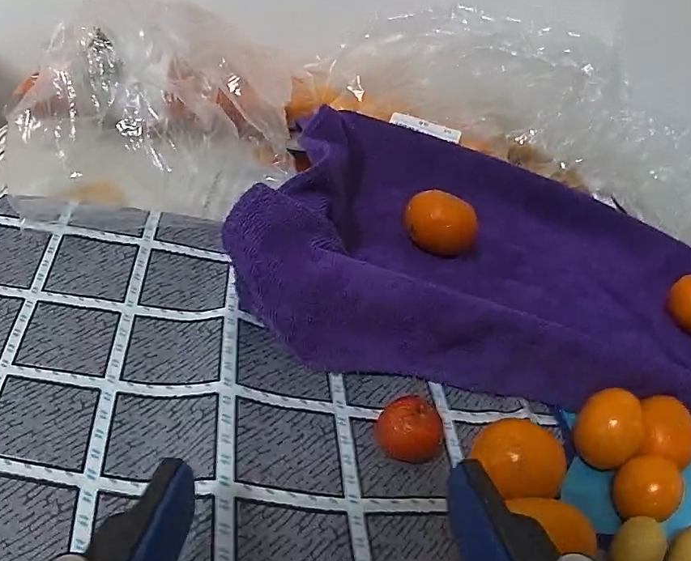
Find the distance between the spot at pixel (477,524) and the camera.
Depth: 8.5 cm.

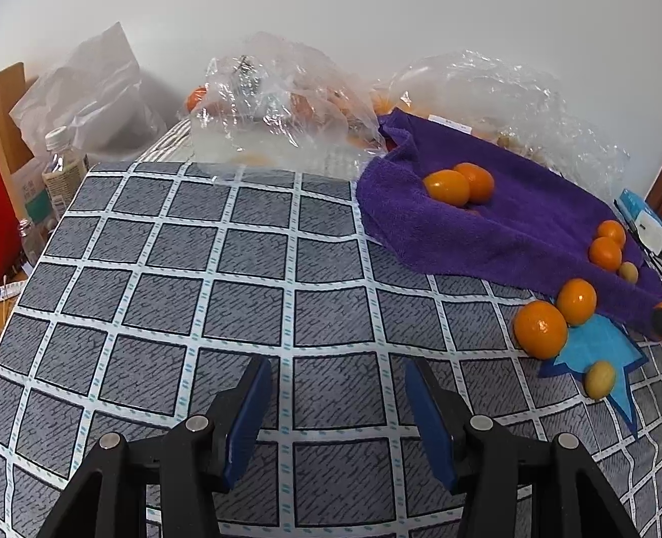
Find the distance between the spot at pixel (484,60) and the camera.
Depth: 30.9 cm.

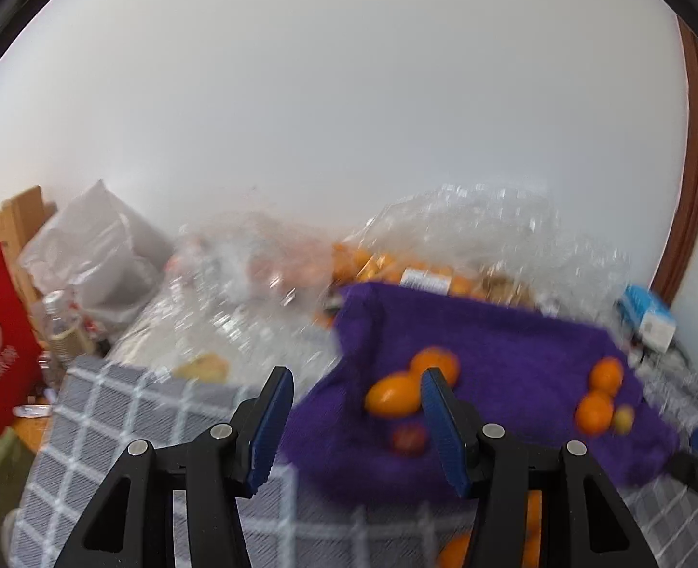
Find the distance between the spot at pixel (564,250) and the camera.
Depth: 35.0 cm.

